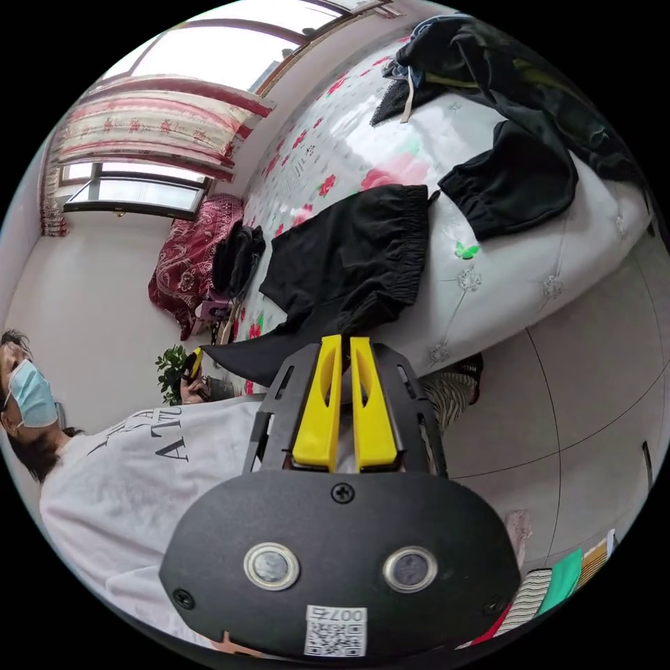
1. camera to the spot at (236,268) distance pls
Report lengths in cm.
Approximately 99.1 cm
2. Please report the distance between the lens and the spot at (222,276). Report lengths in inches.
Approximately 39.9 in
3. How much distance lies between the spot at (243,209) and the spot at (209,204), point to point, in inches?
Approximately 16.4 in
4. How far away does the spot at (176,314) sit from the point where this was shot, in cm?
Approximately 145.6 cm
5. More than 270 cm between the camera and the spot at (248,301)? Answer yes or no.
No
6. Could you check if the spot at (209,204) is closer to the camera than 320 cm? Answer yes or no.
Yes
